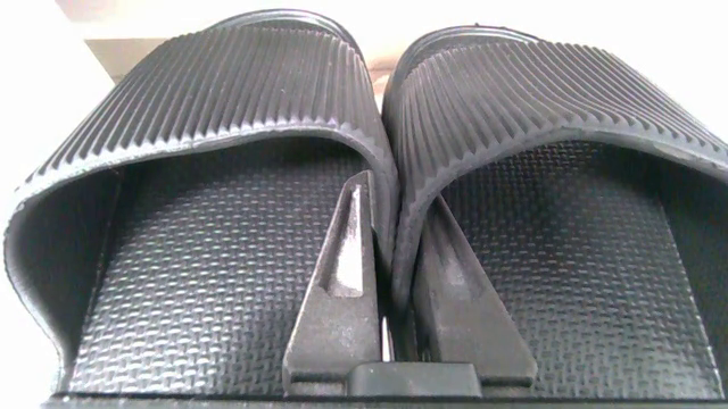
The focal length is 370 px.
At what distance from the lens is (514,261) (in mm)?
143

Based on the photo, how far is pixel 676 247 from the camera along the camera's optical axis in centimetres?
14.6

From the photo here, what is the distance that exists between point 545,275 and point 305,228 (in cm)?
9.4

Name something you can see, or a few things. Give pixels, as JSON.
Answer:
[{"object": "black slippers", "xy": [216, 125]}]

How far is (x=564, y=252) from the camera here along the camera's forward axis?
0.15 metres

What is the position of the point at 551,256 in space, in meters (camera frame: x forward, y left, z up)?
(0.145, -0.075, -0.021)

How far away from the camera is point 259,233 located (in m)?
0.14

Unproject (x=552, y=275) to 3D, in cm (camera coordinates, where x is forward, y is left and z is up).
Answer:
(14.2, -7.4, -2.8)

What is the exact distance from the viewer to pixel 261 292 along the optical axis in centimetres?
13.3

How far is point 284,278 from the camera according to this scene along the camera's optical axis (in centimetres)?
13.6

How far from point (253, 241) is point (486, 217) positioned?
93 millimetres

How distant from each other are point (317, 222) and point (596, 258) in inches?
4.37

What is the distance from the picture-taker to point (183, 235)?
0.14 metres

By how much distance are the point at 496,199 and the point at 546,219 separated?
0.072 feet

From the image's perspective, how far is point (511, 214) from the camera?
0.15 metres
